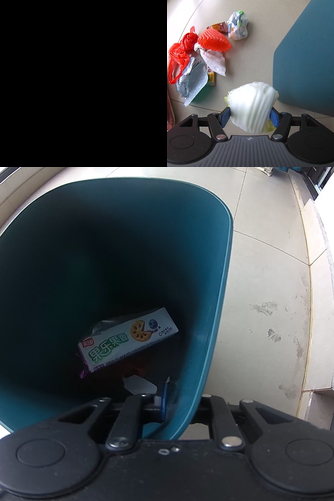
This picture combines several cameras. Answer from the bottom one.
From the lens, the glossy printed cardboard biscuit box at pixel [126, 340] is about 303 mm away.
Measured in 3D, the distance from the spot at [199, 248] to the glossy printed cardboard biscuit box at pixel [126, 340] is 184 mm.
From the viewpoint of this photo, the spot at [316, 328] is 367 mm away.
Depth-wise, of the spot at [60, 232] and the spot at [294, 305], the nearer is the spot at [60, 232].
The spot at [82, 239] and the spot at [316, 328] are 518 mm apart.
The depth offset of the spot at [236, 316] relative to the spot at [63, 229] is 211 mm.
In this image, the depth of the spot at [82, 239] is roughly 215 mm.
